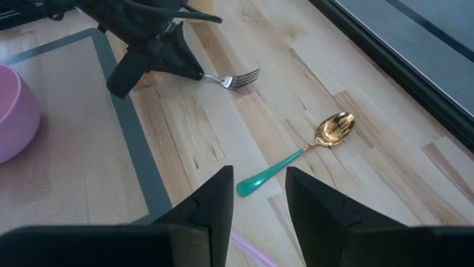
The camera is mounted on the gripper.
If your eyes travel down the frame, which of the fork at <236, 78> or the green handle at <258, 179> is the final one they meet?
the green handle
If the photo is trimmed a little at a time from the bottom, which of the green handle at <258, 179> or the fork at <236, 78> gets cut off first?
the green handle
